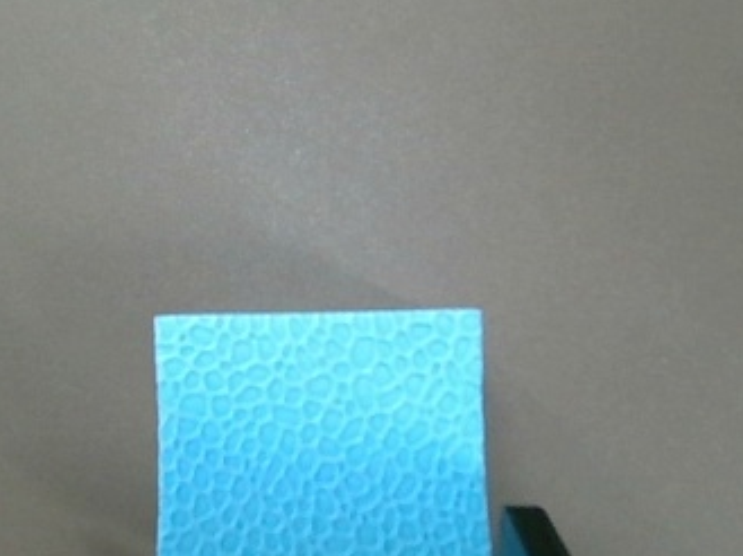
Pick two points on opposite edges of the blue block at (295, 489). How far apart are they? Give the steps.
Actual span ≈ 5.8 cm
Opposite edges: (161, 489), (484, 489)
Apparent span = 484 − 161 = 323 px
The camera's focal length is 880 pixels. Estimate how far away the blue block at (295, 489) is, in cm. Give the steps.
Depth = focal length × actual span ÷ apparent span = 880 × 5.8 ÷ 323 = 15.8 cm
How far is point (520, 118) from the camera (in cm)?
22.3
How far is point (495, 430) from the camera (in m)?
0.209
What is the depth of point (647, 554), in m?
0.203
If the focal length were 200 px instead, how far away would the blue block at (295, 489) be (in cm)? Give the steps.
Depth = focal length × actual span ÷ apparent span = 200 × 5.8 ÷ 323 = 3.6 cm
